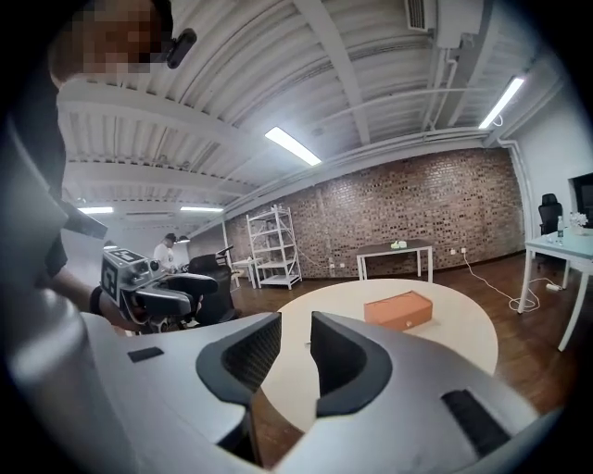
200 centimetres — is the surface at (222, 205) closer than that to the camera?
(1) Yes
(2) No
2
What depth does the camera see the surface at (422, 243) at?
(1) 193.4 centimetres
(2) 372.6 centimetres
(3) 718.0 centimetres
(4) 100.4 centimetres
1
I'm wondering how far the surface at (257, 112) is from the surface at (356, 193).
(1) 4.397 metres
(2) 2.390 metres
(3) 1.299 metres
2
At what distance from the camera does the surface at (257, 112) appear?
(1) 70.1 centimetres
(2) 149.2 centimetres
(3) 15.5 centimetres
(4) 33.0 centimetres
2
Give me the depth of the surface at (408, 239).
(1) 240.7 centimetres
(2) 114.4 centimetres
1
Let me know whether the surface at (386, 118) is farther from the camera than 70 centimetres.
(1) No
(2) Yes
2
